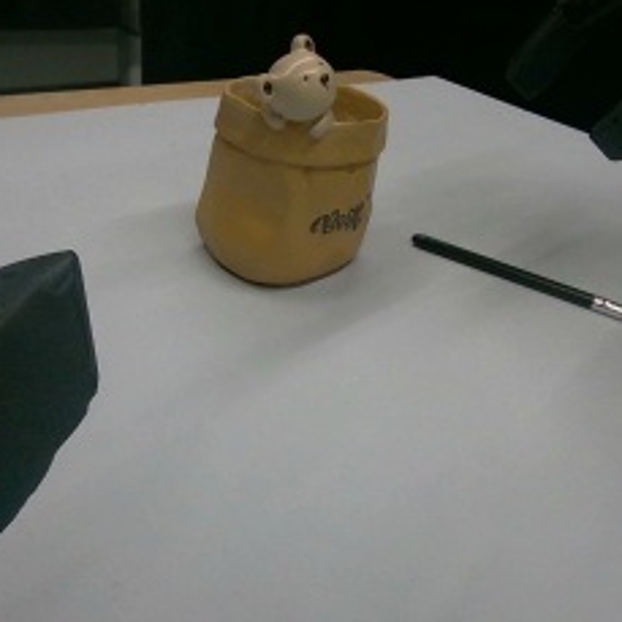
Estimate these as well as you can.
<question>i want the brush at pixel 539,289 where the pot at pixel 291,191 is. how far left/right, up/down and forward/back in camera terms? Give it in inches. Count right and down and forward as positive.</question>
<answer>-5.1, -1.6, -2.8</answer>
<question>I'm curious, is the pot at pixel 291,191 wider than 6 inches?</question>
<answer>Nope</answer>
